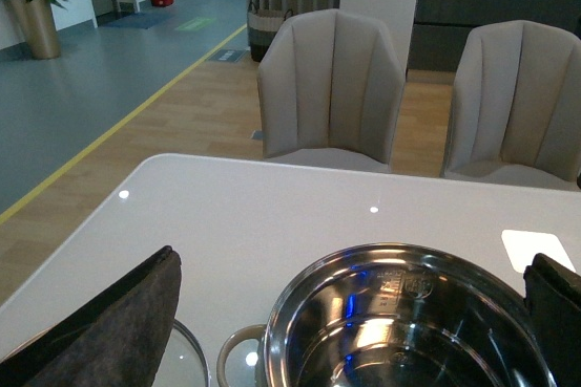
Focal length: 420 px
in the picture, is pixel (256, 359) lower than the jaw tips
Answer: yes
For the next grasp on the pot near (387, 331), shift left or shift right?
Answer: right
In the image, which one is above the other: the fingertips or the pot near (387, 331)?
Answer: the fingertips
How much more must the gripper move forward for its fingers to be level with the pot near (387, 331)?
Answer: 210 mm
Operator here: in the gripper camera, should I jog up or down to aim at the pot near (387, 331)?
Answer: down
